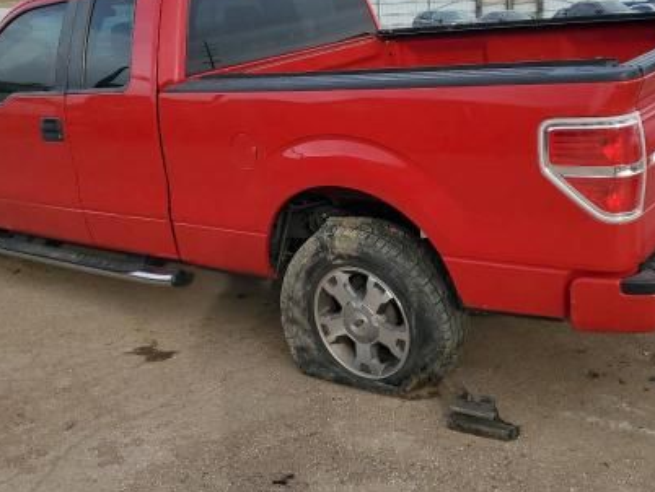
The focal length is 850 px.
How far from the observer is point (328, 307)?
398 centimetres

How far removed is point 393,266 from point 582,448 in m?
1.04

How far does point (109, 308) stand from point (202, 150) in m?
1.66

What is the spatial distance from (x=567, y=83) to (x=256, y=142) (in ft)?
4.92

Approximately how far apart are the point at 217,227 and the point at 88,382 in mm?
1008

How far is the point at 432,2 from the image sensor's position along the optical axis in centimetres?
4044

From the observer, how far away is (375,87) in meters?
3.39

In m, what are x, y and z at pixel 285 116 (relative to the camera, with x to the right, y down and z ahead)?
(-0.18, -0.56, 3.70)

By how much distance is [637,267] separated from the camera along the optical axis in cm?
310

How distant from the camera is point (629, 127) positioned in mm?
2846

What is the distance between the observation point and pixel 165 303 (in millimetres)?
5314

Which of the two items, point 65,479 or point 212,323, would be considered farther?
point 212,323

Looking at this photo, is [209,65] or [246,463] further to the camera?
[209,65]

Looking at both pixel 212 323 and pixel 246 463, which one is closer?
pixel 246 463

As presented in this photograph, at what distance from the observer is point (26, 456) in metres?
3.59

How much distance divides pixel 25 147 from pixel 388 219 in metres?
2.44

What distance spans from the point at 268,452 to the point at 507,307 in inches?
44.5

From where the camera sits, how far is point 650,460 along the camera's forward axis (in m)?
3.29

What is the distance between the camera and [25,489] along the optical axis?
3350 mm

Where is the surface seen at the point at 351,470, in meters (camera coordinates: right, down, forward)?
(0.09, 0.87, 3.35)

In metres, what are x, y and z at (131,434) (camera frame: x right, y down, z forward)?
(-0.85, 0.81, 3.73)
